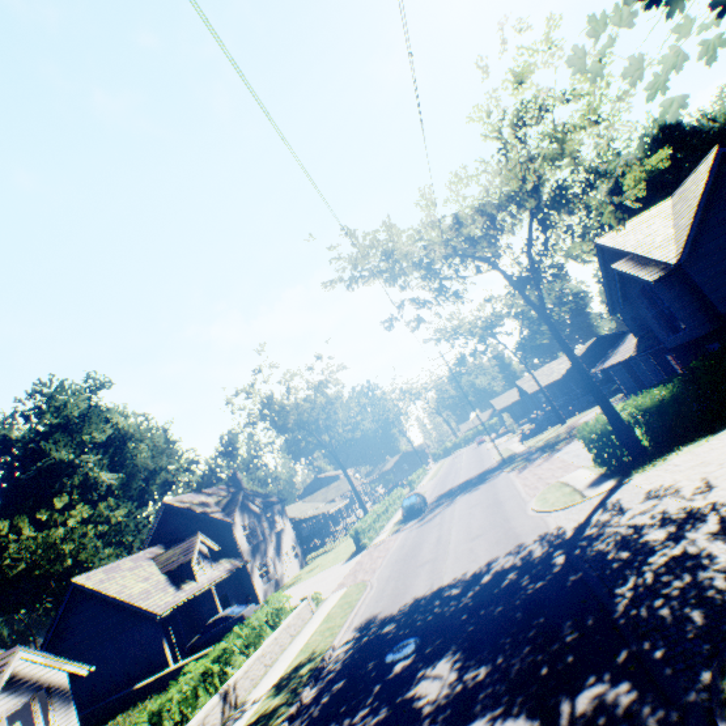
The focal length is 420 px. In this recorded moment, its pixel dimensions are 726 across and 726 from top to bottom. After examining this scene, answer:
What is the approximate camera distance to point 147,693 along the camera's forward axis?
939 inches

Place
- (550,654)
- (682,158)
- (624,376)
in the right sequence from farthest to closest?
1. (682,158)
2. (624,376)
3. (550,654)

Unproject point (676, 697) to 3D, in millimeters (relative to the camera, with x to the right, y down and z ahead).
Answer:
(4468, 4734, 6179)

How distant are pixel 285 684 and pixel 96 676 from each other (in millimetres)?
20484

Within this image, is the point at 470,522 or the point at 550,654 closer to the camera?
the point at 550,654

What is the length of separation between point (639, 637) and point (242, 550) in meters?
34.2

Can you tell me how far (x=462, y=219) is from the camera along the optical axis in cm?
2137

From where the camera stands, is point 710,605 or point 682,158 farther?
point 682,158

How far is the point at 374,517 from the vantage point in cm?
3788

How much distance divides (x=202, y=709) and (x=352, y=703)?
19.9 ft

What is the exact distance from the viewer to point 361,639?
50.0 feet

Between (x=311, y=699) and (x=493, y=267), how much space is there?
66.0ft

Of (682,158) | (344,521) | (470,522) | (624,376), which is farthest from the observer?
(344,521)

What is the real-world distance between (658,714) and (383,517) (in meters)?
37.0

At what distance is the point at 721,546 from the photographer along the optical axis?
29.6ft

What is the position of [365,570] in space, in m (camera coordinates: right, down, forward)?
(0.18, 12.32, 25.71)

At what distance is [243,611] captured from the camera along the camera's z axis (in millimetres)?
27236

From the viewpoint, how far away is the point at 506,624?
35.2ft

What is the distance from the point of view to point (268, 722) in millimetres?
12407

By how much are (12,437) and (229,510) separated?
4501cm

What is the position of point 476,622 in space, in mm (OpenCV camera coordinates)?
(3107, 6996, 11757)

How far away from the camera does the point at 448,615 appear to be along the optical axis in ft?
43.3

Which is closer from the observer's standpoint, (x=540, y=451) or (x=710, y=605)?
(x=710, y=605)
